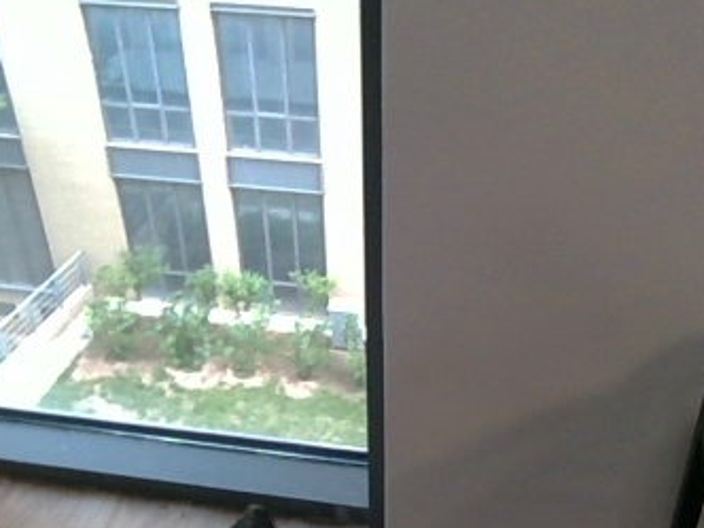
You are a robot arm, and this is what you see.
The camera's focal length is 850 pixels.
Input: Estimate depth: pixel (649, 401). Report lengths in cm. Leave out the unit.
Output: 48.9
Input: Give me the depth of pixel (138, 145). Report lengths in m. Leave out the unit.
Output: 0.928
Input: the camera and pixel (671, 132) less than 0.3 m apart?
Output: Nope.
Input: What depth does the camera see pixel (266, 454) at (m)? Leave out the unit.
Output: 1.121
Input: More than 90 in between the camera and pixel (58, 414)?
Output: Nope.
